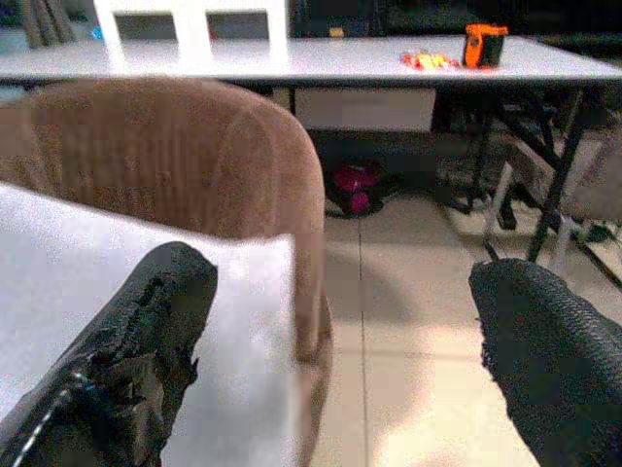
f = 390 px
The camera is separated from the point at (182, 171) by 77.5 cm.
The segment joining the point at (563, 64) and the point at (214, 215) has a length of 86.8 cm.
Between the point at (563, 64) and the point at (180, 254), the greater distance from the camera belongs to the point at (563, 64).
Between the point at (86, 343) and the point at (214, 215), the one lying at greater depth is the point at (214, 215).
The z-distance from the camera to the point at (151, 156) is 78.8 cm.
Relative to the camera, the point at (176, 406) sits at a depth of 8.0 cm.
Between the point at (182, 171) and the point at (180, 254), the distance is 72.9 cm.
